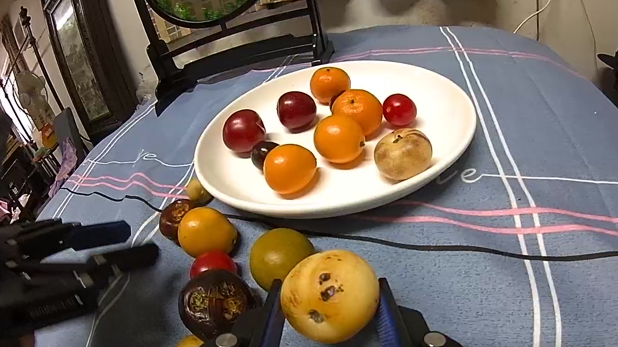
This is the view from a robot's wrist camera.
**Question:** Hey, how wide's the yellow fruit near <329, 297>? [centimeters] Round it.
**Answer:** ~4 centimeters

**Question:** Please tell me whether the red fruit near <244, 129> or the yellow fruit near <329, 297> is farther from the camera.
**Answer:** the red fruit

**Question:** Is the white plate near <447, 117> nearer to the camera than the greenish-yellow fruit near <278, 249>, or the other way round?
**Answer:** the greenish-yellow fruit

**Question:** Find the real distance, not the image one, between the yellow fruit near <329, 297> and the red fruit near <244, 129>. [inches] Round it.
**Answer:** ~8 inches

